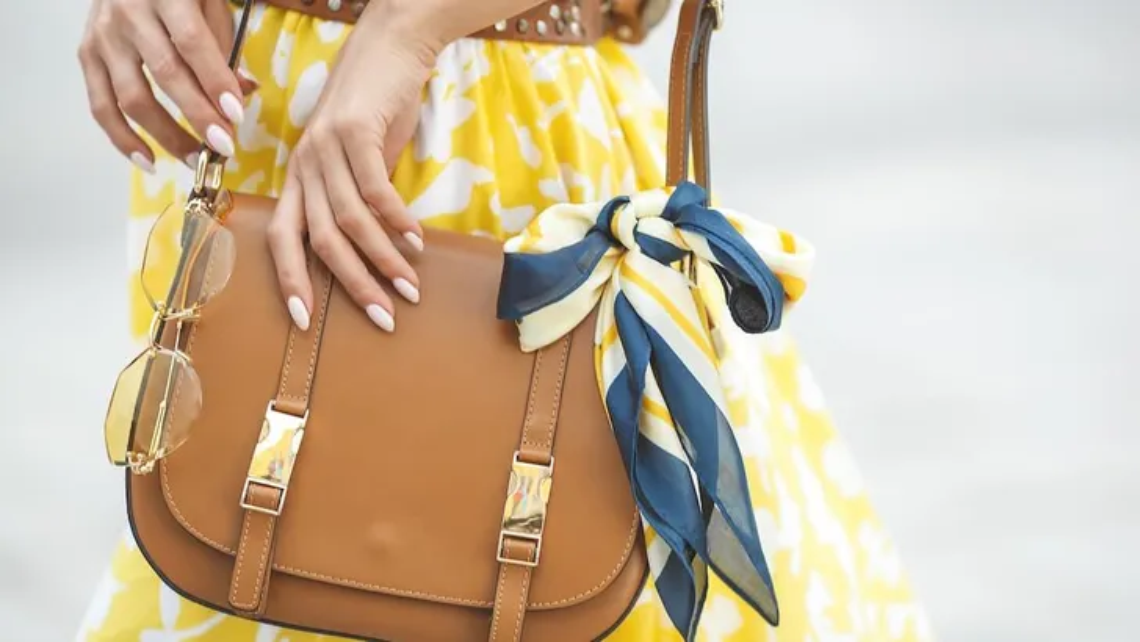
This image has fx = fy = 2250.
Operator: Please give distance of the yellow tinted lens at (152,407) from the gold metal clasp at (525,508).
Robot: 6.8 inches
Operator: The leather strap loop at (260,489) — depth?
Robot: 39.8 inches
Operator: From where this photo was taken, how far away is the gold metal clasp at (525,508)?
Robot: 39.9 inches
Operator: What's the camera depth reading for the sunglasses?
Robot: 40.3 inches
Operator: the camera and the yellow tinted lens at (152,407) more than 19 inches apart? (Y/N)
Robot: Y
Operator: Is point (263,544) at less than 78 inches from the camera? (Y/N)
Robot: Y
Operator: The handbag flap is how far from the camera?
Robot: 40.3 inches
